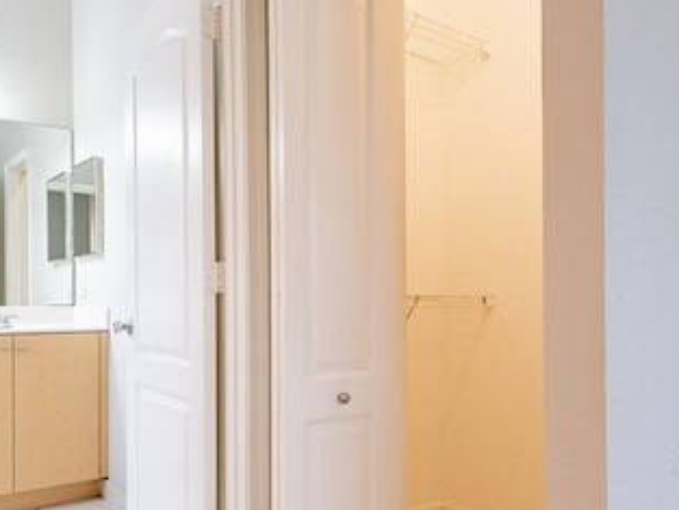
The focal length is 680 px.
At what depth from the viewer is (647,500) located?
3.61ft

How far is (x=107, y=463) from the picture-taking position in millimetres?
3501

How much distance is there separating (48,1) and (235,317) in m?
2.83

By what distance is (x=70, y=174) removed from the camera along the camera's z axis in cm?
381

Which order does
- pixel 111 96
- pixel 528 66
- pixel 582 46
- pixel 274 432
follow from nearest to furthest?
pixel 582 46 → pixel 274 432 → pixel 528 66 → pixel 111 96

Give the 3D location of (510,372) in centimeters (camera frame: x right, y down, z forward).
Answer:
(74, 50, 285)

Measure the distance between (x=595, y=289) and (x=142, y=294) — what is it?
1.75 meters

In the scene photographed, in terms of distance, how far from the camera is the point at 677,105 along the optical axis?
1.18 metres

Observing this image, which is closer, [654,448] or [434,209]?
[654,448]

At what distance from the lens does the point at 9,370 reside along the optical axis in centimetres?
326

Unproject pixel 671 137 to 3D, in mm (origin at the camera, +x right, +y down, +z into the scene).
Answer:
(594, -209, 1163)

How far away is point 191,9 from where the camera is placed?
2108 millimetres

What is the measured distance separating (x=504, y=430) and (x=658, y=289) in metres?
1.89

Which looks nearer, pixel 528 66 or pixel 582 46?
pixel 582 46

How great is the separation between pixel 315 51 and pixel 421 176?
4.72 feet

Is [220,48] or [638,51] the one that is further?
[220,48]

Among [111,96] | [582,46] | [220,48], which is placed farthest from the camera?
[111,96]

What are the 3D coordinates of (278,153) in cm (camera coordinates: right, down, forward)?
(-15, -26, 173)

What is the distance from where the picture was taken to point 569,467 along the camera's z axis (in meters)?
1.08

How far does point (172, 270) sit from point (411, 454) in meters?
1.50

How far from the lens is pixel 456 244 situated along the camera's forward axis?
310 cm

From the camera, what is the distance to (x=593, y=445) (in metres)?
1.04

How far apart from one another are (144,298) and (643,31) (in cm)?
182
